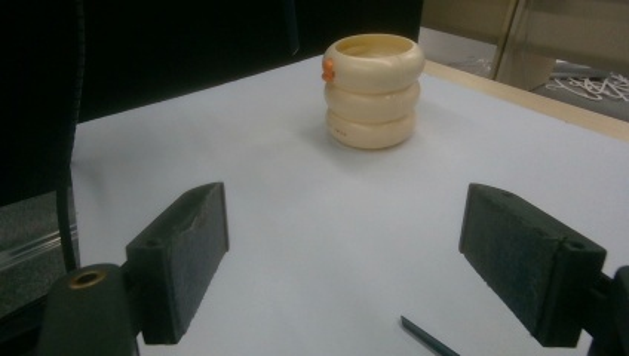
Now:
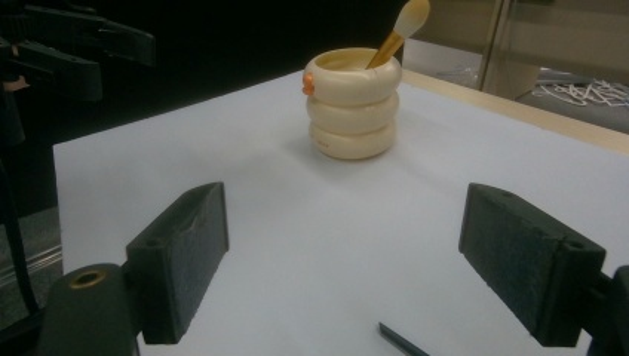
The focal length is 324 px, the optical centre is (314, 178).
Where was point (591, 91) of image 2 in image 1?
[607, 85]
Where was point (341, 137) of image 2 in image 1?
[360, 125]
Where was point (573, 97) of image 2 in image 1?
[588, 91]
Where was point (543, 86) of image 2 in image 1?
[558, 80]
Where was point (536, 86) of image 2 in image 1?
[550, 79]
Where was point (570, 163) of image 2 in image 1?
[595, 159]
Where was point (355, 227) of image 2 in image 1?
[373, 218]
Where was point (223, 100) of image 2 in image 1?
[236, 85]
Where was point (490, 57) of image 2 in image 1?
[505, 47]
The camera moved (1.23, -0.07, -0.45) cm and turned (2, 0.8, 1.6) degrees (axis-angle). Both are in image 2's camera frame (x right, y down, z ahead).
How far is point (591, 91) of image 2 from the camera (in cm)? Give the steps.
In image 1: (607, 85)
Lens distortion: small
Without the rotation = (607, 85) rotated by (-2, -0.8, -1.6) degrees = (594, 90)
Parallax in x = 594 - 591 = 3 px, too small to triangulate
Estimated depth ≈ 189.9 cm
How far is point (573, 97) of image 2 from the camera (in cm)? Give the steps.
In image 1: (588, 91)
Lens distortion: small
Without the rotation = (588, 91) rotated by (-2, -0.8, -1.6) degrees = (576, 97)
Parallax in x = 576 - 573 = 3 px, too small to triangulate
Estimated depth ≈ 186.3 cm
